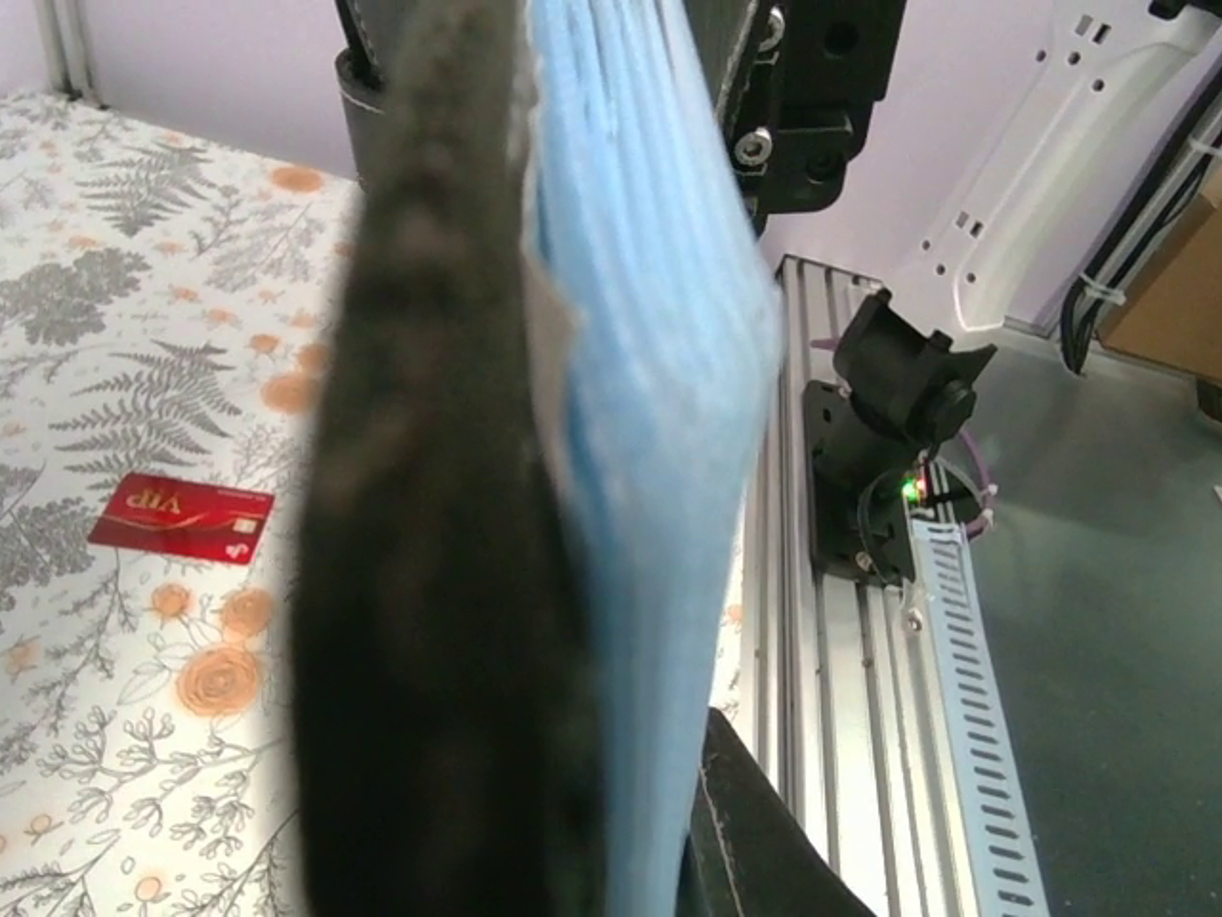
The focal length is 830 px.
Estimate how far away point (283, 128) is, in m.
0.81
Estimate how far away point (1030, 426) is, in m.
0.72
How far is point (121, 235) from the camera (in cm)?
63.0
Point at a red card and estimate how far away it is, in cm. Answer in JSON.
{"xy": [170, 516], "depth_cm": 46.3}
